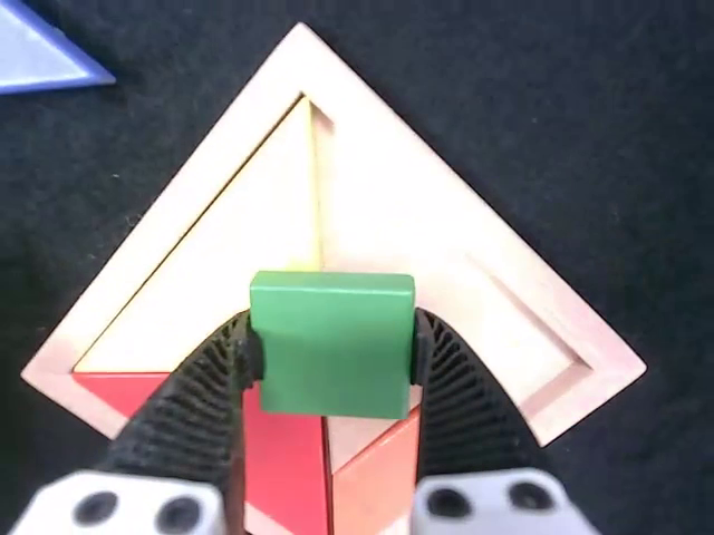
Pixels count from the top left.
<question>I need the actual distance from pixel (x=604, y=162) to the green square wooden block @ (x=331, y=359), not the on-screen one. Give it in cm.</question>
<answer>8.1 centimeters.</answer>
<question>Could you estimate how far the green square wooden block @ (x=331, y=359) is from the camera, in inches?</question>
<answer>4.8 inches.</answer>
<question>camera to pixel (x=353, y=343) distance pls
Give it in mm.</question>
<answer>120 millimeters.</answer>
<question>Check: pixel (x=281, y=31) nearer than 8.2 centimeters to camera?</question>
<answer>Nope.</answer>
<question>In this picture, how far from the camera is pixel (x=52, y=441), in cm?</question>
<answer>15.7 centimeters.</answer>
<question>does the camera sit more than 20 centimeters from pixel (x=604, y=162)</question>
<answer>Nope.</answer>
